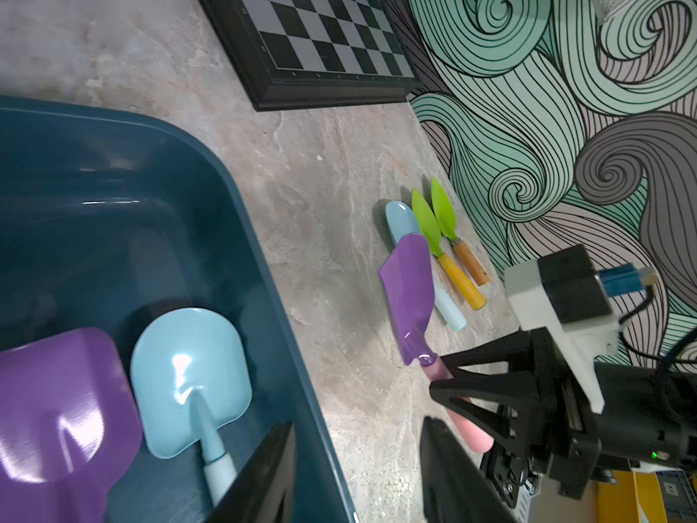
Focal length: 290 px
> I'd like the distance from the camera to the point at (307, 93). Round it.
around 35 cm
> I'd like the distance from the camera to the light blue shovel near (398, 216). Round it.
around 41 cm
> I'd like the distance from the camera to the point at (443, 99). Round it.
around 59 cm
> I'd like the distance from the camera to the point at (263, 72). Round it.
around 30 cm
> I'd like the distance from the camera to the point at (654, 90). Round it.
around 44 cm
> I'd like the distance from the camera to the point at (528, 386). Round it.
around 20 cm
